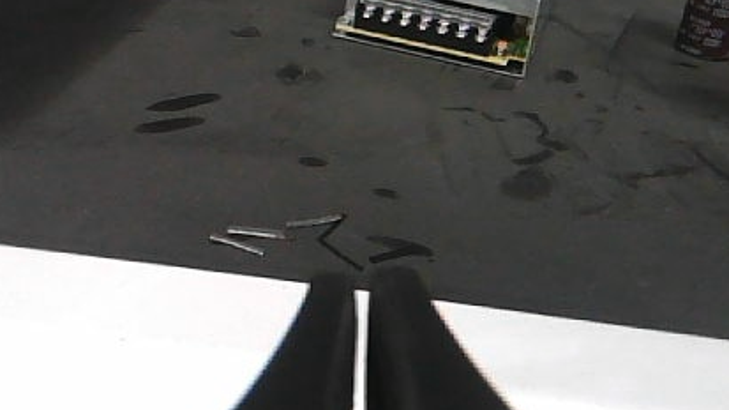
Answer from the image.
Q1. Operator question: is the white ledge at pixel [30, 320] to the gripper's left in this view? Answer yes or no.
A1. yes

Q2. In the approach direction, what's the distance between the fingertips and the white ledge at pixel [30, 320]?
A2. 3.1 inches

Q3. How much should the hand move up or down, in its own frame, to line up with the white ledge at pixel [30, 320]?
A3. down 2.0 inches

